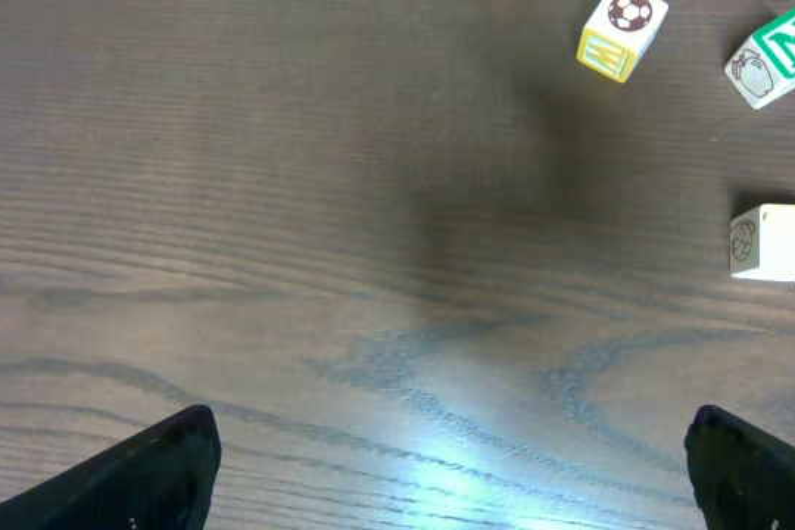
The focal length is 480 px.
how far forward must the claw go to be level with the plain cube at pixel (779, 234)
4.8 in
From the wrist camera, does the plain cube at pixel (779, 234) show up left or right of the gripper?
Right
